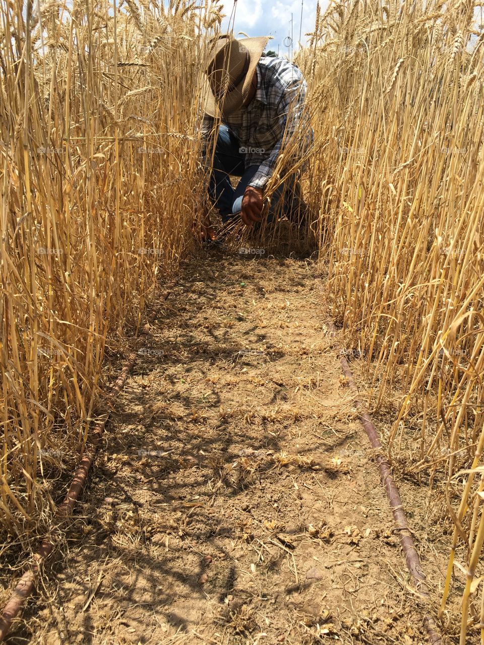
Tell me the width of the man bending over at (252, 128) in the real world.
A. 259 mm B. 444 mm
B.
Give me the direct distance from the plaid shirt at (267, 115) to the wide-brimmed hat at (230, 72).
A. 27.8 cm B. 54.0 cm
A.
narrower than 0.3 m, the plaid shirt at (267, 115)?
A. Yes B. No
B.
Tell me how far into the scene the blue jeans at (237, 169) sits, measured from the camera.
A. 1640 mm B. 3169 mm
B.
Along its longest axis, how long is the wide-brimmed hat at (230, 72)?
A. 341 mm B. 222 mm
A.
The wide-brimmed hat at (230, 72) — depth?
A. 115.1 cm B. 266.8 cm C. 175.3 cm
B.
